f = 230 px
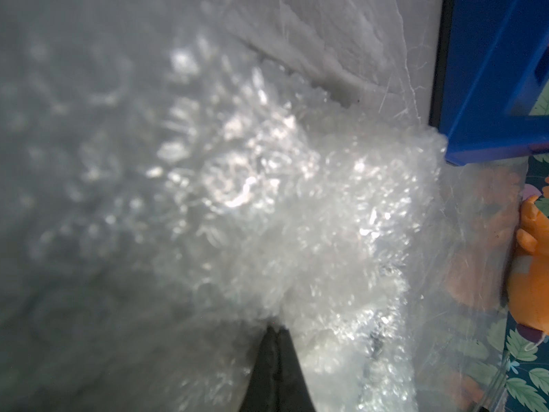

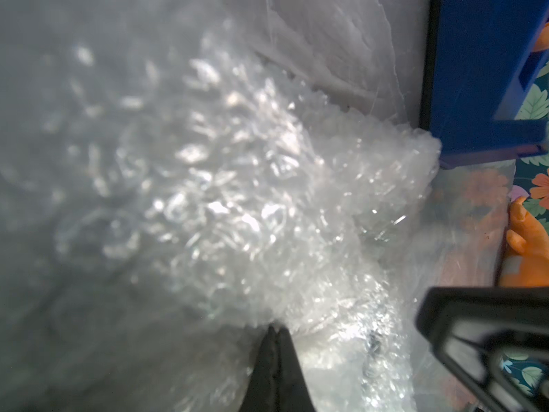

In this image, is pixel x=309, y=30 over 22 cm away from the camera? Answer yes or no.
no

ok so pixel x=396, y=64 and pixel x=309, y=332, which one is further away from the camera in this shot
pixel x=396, y=64

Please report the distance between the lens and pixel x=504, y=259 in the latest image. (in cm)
44.4 cm

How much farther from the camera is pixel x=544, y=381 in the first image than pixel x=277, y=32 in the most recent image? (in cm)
38.4 cm

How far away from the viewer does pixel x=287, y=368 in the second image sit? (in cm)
7.2 cm

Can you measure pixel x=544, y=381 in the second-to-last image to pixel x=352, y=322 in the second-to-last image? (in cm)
73.2 cm

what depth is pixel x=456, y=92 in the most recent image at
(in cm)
15.9 cm

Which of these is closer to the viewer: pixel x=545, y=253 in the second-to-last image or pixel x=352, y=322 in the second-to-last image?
pixel x=352, y=322 in the second-to-last image

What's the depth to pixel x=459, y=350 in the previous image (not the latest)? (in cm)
27.8 cm

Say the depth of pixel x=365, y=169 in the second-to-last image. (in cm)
8.2 cm

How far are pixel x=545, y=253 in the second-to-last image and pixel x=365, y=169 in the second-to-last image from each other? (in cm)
56.4 cm

